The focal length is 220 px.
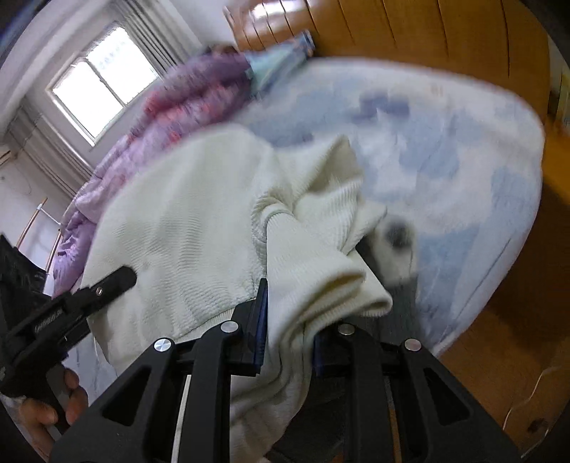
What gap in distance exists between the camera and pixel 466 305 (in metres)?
0.171

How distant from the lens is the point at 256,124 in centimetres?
64.4

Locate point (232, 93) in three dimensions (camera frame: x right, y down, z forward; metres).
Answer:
(-0.207, -0.554, 0.727)

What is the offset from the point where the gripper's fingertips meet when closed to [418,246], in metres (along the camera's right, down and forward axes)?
(0.163, -0.019, 0.105)

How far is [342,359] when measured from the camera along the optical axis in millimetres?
68

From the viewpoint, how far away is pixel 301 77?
2.383 ft

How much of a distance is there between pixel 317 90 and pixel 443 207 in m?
0.572

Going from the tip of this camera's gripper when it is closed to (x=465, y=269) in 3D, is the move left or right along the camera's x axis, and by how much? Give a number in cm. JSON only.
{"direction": "right", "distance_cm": 21.2}

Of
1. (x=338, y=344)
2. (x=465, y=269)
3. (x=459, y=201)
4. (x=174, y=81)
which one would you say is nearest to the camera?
(x=338, y=344)

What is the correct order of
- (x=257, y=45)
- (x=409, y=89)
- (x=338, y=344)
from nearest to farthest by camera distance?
(x=338, y=344)
(x=409, y=89)
(x=257, y=45)

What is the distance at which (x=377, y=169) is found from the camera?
33.5cm

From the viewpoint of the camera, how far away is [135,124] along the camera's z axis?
776 millimetres

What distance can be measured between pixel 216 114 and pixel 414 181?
0.705 metres

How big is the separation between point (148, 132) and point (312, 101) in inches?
26.44

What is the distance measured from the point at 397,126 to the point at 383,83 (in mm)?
246

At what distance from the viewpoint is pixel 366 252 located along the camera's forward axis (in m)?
0.170

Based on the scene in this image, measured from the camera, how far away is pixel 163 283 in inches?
5.92

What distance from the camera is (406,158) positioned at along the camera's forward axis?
12.62 inches

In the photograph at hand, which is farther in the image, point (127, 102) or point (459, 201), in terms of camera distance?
point (127, 102)

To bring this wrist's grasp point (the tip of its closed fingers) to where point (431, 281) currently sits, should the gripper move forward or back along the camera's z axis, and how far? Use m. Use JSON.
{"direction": "forward", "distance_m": 0.076}

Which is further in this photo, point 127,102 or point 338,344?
point 127,102

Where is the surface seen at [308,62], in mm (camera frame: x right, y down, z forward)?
(109, -773, 773)

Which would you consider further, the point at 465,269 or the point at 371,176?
the point at 371,176

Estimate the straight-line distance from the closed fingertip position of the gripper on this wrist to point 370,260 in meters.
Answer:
0.081

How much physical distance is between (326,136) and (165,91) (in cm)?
67.3

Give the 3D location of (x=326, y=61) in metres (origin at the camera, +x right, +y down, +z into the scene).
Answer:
(0.182, -0.743, 0.728)

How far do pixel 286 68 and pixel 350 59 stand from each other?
0.269 meters
